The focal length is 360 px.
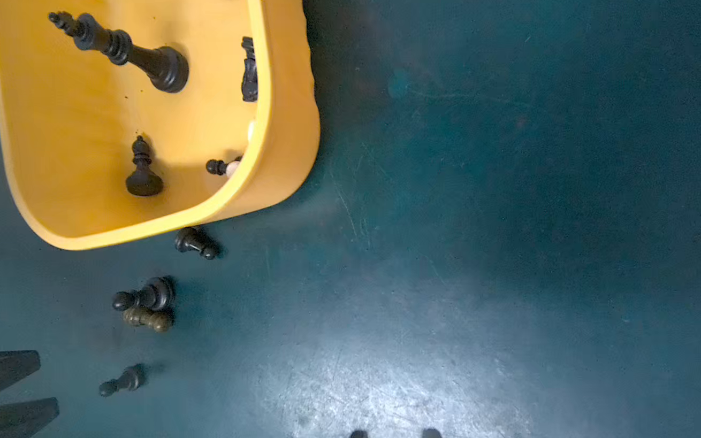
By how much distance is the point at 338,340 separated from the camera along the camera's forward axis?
20.8 centimetres

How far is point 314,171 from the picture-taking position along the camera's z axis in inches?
8.64

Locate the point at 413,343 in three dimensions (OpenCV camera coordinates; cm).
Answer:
(3.5, 6.4, 19.0)

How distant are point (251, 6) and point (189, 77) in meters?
0.118

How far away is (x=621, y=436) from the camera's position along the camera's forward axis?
0.150m

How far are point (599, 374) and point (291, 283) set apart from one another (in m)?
0.170

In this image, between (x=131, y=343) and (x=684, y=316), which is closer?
(x=684, y=316)

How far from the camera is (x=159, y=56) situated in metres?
0.237

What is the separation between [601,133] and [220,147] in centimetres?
21.3

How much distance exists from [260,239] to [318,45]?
0.114 meters

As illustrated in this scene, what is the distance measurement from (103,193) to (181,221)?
108 millimetres

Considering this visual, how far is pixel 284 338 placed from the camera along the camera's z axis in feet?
0.726

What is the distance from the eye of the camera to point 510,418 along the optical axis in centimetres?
16.9

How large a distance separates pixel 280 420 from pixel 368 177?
150mm

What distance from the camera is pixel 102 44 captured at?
8.28 inches

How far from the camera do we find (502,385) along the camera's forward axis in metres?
0.172

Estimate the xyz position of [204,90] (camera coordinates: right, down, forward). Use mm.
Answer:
(-92, -76, 246)

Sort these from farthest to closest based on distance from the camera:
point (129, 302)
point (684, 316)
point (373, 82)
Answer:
point (129, 302)
point (373, 82)
point (684, 316)

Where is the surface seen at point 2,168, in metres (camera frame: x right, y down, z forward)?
(-0.290, -0.037, 0.334)

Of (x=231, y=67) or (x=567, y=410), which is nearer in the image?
(x=567, y=410)

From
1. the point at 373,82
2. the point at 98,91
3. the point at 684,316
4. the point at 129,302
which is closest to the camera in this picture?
the point at 684,316

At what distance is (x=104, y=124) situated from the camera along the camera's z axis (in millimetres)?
252
